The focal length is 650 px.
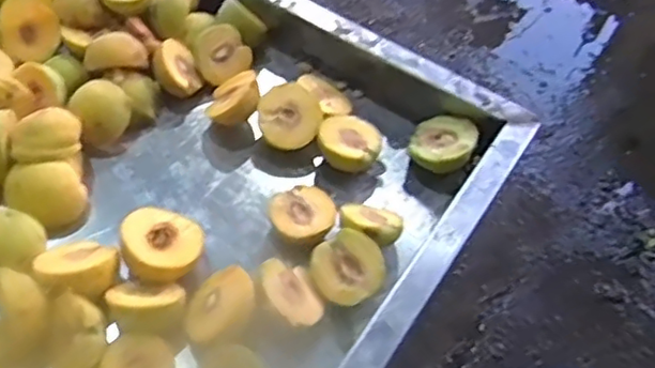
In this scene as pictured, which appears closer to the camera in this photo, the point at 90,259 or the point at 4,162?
the point at 90,259

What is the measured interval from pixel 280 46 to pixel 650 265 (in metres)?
0.732

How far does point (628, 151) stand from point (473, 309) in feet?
1.772

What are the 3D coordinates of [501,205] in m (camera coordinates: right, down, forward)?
(0.289, 0.038, 1.136)

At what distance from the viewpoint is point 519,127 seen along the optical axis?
2.015ft

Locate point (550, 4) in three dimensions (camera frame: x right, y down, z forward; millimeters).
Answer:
(476, -386, 1484)

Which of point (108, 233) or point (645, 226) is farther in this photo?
point (645, 226)

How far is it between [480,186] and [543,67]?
0.924 metres

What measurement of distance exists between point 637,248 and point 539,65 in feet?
1.463

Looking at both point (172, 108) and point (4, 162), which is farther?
point (172, 108)

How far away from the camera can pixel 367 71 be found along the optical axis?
0.682 m

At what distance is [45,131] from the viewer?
21.08 inches

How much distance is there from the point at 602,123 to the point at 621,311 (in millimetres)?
446

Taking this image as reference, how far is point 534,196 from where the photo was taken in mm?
1171

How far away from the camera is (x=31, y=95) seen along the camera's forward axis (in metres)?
0.580

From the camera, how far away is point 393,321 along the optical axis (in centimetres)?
47.7

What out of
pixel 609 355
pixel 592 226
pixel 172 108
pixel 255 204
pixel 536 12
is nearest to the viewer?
pixel 255 204

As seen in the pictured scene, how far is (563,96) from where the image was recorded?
4.500 ft

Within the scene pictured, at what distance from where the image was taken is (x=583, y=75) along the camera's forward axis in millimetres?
1404

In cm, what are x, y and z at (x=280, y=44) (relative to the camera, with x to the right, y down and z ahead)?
(-5.3, -15.5, 72.9)

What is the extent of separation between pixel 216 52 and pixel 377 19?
88.3 centimetres

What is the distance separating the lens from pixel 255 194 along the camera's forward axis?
590 millimetres

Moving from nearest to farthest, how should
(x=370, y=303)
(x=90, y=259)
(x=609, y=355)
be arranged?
(x=90, y=259) → (x=370, y=303) → (x=609, y=355)
